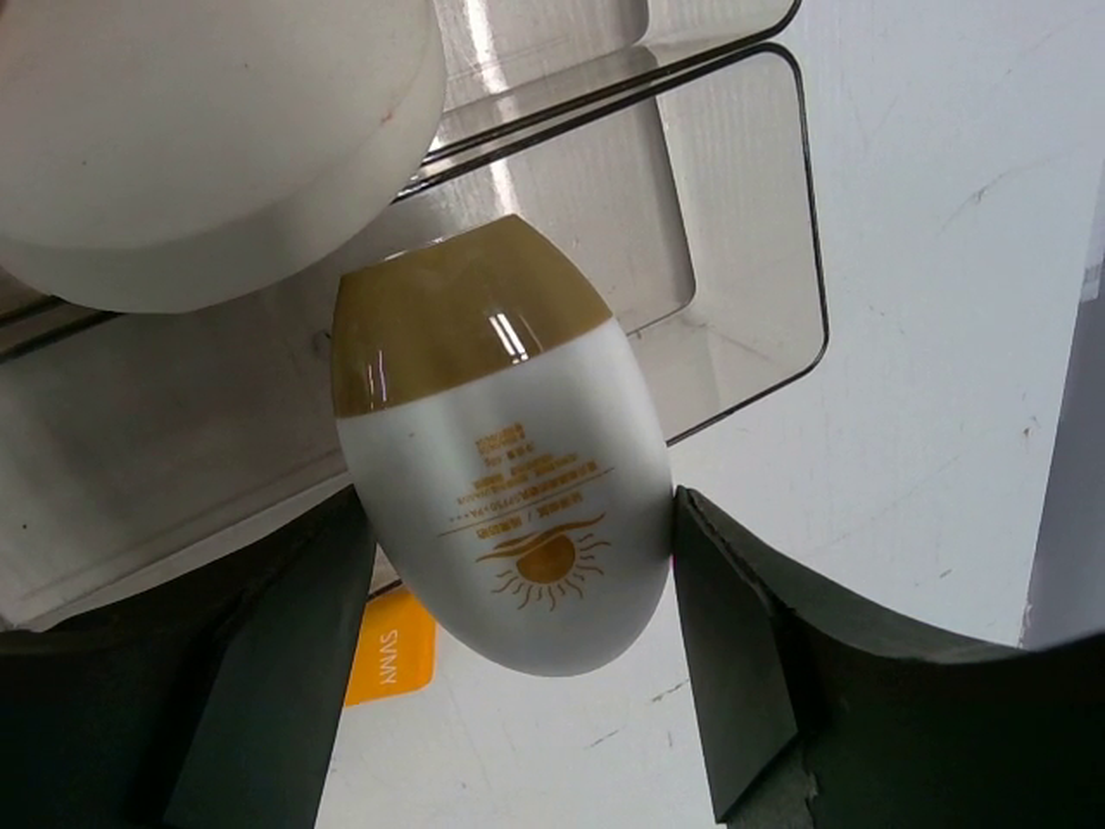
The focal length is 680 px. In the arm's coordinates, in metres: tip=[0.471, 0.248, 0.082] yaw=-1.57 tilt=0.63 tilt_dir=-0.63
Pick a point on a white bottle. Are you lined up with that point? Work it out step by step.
White bottle: at (501, 432)
Spot straight below the gripper: (524, 500)
Error right in the image ≈ -0.012 m
Error up in the image ≈ 0.027 m
Image right, in the arm's axes = (cos(yaw), sin(yaw)) = (cos(-1.57), sin(-1.57)) = (0.001, -1.000)
Image up, in the arm's axes = (-sin(yaw), cos(yaw)) = (1.000, 0.001)
Move = error right * image right + error up * image up = -0.012 * (0.001, -1.000) + 0.027 * (1.000, 0.001) = (0.027, 0.012) m
New position = tip + move = (0.471, 0.248) + (0.027, 0.012) = (0.498, 0.260) m
Distance to move = sqrt(0.027^2 + 0.012^2) = 0.030 m
Lined up (within 0.02 m)? 0.030 >= 0.02, so no
